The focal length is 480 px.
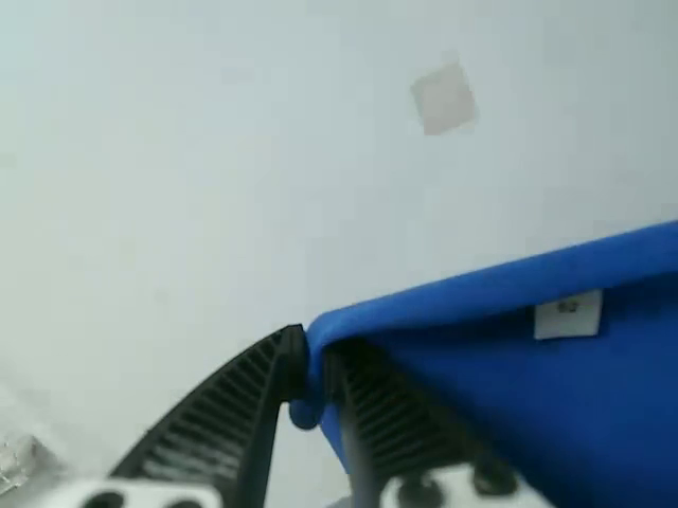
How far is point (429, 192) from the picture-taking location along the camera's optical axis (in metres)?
0.52

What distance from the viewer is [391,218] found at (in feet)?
1.71

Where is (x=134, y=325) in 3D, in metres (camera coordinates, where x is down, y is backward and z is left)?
(0.073, -0.495, 0.210)

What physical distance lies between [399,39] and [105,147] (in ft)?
0.99

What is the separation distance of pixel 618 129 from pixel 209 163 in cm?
44.6

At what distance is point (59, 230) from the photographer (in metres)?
0.46

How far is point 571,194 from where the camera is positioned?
21.47 inches

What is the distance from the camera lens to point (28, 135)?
437mm

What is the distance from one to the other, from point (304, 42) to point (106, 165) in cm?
22.3

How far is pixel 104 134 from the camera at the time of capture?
450 mm

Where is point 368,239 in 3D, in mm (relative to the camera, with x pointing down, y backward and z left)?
(-17, -523, -33)

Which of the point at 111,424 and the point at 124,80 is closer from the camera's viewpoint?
the point at 124,80

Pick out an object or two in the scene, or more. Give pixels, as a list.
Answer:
- small white label [567,313]

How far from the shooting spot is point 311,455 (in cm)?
57.3

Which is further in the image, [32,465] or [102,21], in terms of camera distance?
[32,465]

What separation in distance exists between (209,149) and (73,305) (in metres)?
0.21

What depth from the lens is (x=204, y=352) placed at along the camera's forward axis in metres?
0.52

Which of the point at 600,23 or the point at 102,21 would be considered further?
the point at 600,23
